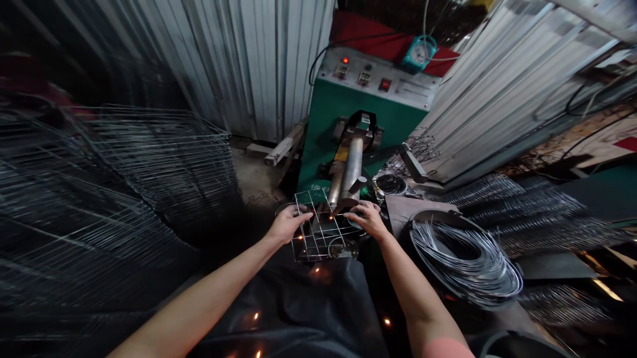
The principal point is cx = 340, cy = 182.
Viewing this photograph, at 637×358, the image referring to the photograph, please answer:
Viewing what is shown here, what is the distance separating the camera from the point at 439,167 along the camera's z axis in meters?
1.609

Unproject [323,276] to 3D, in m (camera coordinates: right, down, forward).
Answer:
(-0.052, 0.373, 0.469)

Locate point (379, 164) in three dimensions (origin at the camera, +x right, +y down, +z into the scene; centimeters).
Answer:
(16.6, -10.0, 67.6)

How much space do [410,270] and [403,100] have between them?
1.898ft

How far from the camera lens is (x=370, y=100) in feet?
1.516

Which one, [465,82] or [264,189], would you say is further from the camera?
[264,189]

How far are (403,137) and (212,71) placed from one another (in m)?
1.227

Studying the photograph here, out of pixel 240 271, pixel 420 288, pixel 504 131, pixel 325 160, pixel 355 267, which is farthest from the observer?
pixel 504 131

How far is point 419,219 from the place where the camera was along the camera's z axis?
29.23 inches

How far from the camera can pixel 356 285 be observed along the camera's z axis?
43.4 centimetres

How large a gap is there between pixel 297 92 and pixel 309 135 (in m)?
0.676

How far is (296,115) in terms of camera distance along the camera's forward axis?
3.697ft

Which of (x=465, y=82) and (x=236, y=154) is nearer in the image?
(x=465, y=82)

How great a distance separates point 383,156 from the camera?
2.075 ft

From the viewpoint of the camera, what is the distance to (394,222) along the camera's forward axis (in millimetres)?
699

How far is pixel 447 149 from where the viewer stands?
4.505ft

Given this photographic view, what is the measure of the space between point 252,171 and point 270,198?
472 mm

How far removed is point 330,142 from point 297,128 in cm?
13.0

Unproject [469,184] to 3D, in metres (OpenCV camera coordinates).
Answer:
(1.131, 0.028, 1.384)

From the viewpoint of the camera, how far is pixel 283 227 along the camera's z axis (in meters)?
0.317

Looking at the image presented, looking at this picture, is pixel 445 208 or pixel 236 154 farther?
pixel 236 154

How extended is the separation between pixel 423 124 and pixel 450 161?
25.76 inches

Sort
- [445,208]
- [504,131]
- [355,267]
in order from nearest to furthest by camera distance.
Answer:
1. [355,267]
2. [445,208]
3. [504,131]
